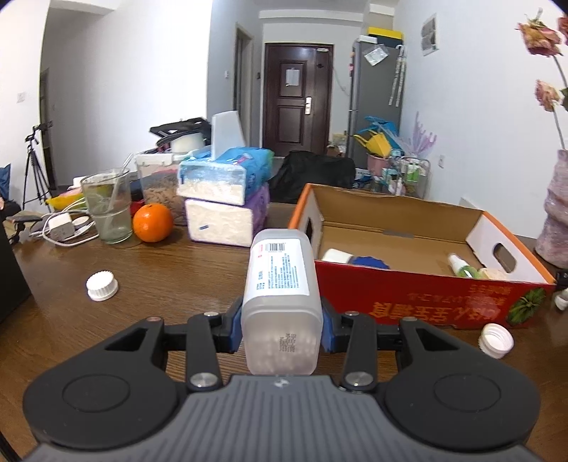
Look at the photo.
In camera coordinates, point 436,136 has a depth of 1.65 metres.
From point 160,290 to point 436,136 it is 2.04 metres.
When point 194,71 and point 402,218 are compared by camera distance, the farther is point 194,71.
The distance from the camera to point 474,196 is 1.14 metres.
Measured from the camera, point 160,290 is 0.29 metres away.
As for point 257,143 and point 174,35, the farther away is point 257,143.
